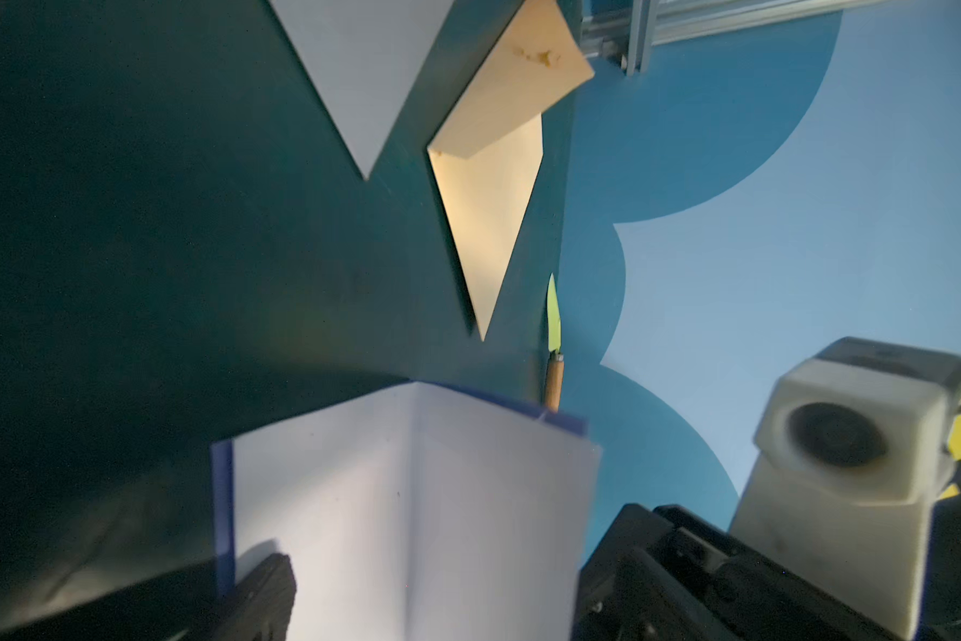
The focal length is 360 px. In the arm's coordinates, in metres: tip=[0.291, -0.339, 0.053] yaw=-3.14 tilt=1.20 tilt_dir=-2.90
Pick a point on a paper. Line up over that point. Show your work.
Paper: at (361, 44)
Going straight down, the gripper lands at: (325, 512)
Error right in the picture ≈ 0.023 m
Error up in the picture ≈ 0.123 m
Picture right, in the arm's axes = (cos(yaw), sin(yaw)) = (cos(-3.14), sin(-3.14)) = (-1.000, -0.002)
Picture up, in the arm's axes = (-sin(yaw), cos(yaw)) = (0.002, -1.000)
Move = error right × picture right + error up × picture up = 0.023 × (-1.000, -0.002) + 0.123 × (0.002, -1.000) = (-0.023, -0.123) m
New position = tip + move = (0.291, -0.339) + (-0.023, -0.123) = (0.268, -0.462) m
Distance to move = √((-0.023)² + (-0.123)²) = 0.125 m
Lined up before moving (within 0.02 m)? 0.125 ≥ 0.02, so no
